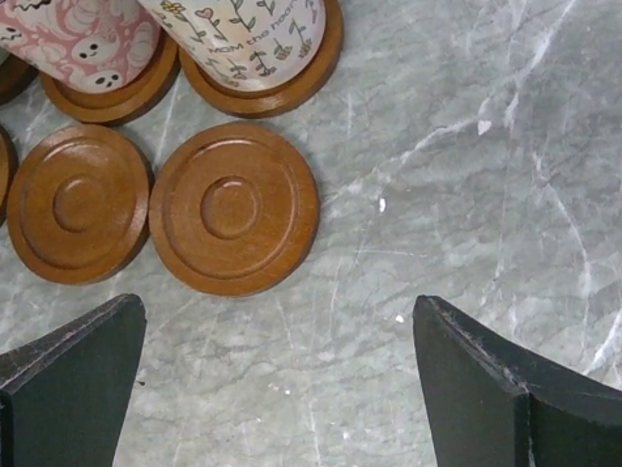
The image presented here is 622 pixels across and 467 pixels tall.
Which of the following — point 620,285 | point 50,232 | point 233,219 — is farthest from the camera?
point 50,232

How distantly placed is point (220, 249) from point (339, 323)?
0.09m

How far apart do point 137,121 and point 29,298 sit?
0.471 feet

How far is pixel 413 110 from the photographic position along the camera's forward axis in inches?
13.62

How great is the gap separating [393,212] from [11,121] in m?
0.29

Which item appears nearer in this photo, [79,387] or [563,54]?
[79,387]

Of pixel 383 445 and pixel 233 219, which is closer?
pixel 383 445

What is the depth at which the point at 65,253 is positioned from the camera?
373 millimetres

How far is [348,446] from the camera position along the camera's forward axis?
1.064 feet

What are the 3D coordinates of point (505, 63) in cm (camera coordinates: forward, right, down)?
(33.9, 11.5, -10.1)

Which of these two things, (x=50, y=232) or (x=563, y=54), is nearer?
(x=563, y=54)

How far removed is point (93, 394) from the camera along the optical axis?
113 mm

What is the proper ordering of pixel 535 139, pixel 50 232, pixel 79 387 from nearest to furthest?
1. pixel 79 387
2. pixel 535 139
3. pixel 50 232

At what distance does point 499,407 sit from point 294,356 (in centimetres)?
26.1

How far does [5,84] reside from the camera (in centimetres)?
40.3

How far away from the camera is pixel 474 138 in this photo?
33.6cm

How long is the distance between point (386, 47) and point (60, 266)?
255 millimetres

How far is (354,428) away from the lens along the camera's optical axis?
0.33m

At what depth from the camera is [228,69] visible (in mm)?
323

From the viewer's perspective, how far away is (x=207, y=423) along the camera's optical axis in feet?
1.13

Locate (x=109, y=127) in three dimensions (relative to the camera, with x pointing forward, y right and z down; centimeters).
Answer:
(39.0, -14.0, -7.3)

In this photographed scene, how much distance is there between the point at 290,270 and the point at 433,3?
18.8 cm

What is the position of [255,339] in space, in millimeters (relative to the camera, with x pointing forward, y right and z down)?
(346, -34, 65)
